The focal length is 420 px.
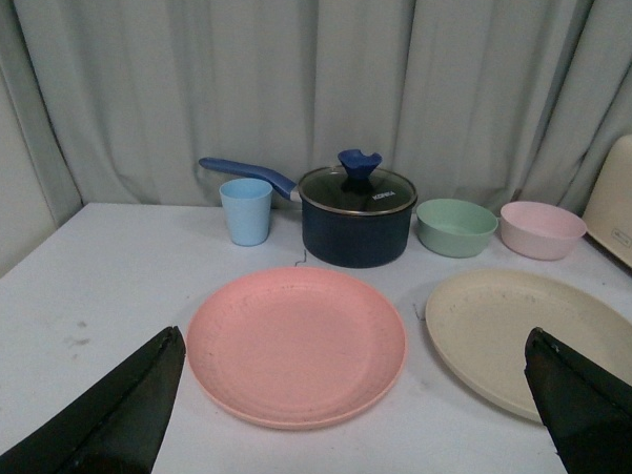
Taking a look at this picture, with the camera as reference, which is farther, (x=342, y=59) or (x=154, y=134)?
(x=154, y=134)

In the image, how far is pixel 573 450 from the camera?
0.279 feet

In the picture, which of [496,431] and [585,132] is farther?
[585,132]

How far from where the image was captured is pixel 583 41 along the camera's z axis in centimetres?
57.4

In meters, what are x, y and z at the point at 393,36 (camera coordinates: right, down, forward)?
(0.104, -0.270, 0.567)

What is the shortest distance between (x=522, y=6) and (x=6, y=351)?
2.452ft

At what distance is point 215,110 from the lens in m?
0.64

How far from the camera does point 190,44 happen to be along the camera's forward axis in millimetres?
587

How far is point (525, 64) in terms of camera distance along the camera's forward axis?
0.60 meters

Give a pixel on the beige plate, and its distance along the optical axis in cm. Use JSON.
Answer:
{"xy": [489, 331], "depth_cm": 47.5}

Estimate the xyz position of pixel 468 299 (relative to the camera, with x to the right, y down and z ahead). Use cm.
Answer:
(18.7, 7.6, 51.8)

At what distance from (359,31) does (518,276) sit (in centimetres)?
38.4

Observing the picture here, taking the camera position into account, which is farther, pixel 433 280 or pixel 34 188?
pixel 34 188

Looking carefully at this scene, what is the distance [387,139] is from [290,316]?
324 millimetres

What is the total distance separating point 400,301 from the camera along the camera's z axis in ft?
1.74

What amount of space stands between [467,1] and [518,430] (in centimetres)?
50.1

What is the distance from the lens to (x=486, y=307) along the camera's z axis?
0.51 metres

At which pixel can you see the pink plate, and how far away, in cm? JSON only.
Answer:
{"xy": [296, 345], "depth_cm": 45.2}

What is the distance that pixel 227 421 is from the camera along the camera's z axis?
1.216 feet
